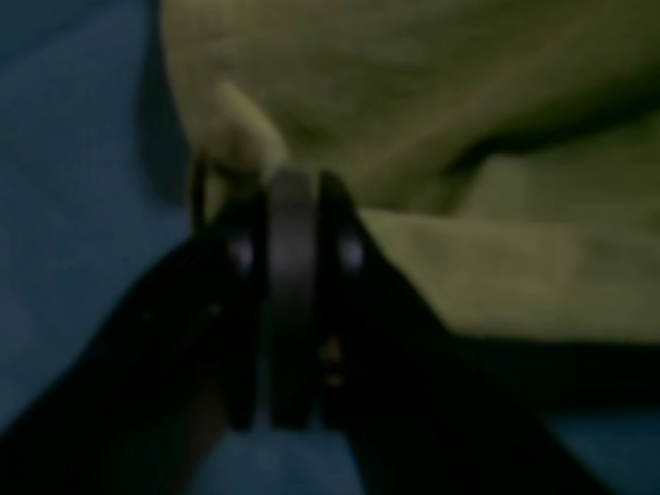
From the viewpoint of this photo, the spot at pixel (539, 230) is 0.136 m away.
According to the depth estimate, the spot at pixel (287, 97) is 0.156 m from the camera.
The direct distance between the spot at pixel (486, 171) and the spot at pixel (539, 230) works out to 0.020 m.
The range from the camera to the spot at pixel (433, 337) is 0.070 m.
